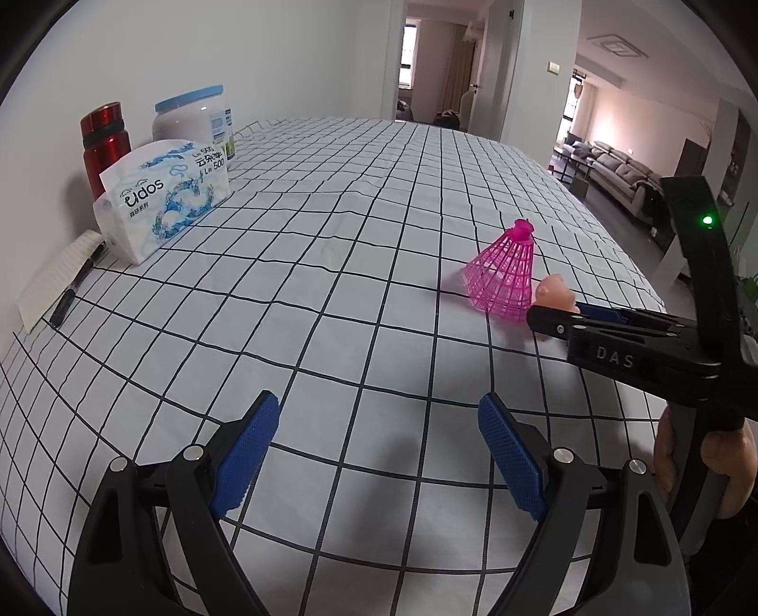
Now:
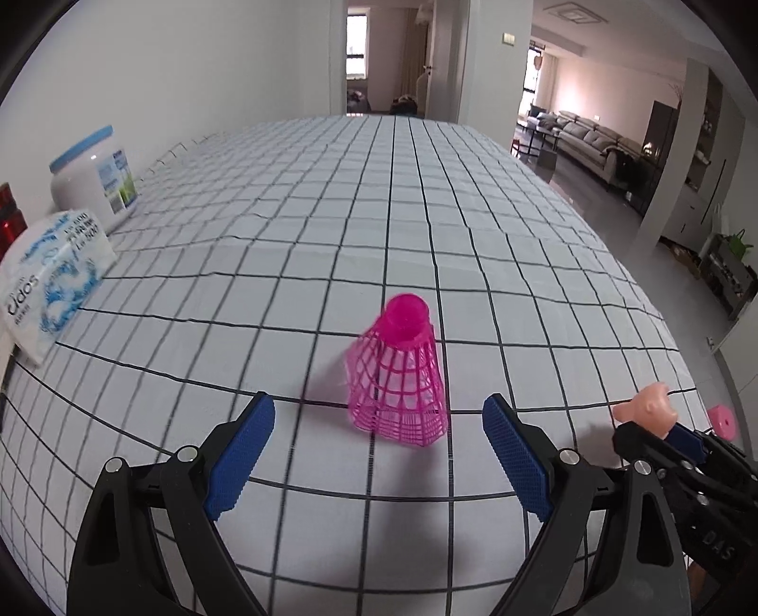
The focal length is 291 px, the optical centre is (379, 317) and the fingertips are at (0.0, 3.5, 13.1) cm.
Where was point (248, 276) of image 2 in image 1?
[378, 218]
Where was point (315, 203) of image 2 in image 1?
[412, 185]
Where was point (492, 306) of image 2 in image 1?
[545, 263]
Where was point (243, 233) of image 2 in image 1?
[364, 191]
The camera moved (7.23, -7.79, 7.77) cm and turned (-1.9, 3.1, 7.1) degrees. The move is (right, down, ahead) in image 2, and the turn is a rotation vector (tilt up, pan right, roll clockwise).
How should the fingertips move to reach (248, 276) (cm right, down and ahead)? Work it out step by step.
Same point in image 1: (378, 218)
Lens distortion: too large to triangulate
Estimated depth ≈ 20.9 cm
Right of the camera ≈ -10.3 cm
Down from the camera ≈ -3.2 cm
Offset = (right, down, depth) - fingertips = (-10.3, -3.2, 20.9) - (0.0, 3.5, 13.1) = (-10.3, -6.7, 7.8) cm
Would the fingertips close on that exact spot? no
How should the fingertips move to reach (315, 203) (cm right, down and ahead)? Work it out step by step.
Same point in image 1: (412, 185)
Lens distortion: too large to triangulate
Estimated depth ≈ 29.3 cm
Right of the camera ≈ -7.0 cm
Down from the camera ≈ -12.3 cm
Offset = (right, down, depth) - fingertips = (-7.0, -12.3, 29.3) - (0.0, 3.5, 13.1) = (-7.0, -15.8, 16.2) cm
Would the fingertips close on that exact spot? no
